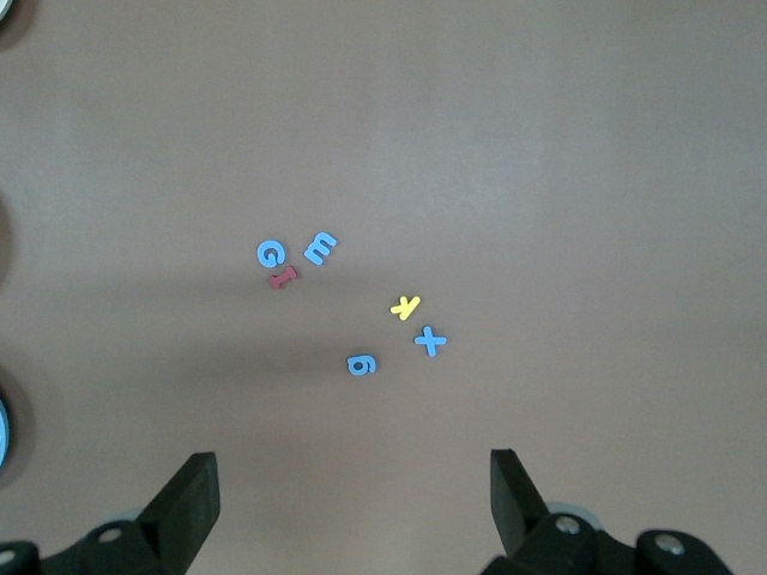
To avoid the blue plus near (429, 340), the gripper should sidestep left.
As the camera sees it, getting the blue plus near (429, 340) to the small blue letter near (361, 364) takes a move of 8.2 centimetres to the left, 3.0 centimetres down and 0.8 centimetres forward.
